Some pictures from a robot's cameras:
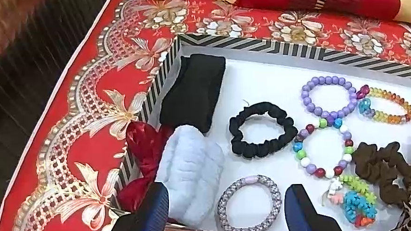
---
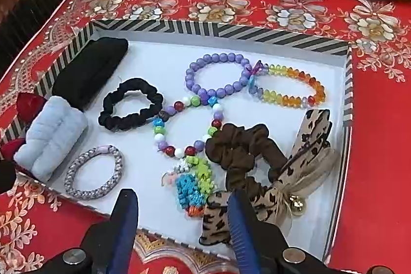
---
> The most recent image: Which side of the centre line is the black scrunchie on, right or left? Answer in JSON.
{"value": "left"}
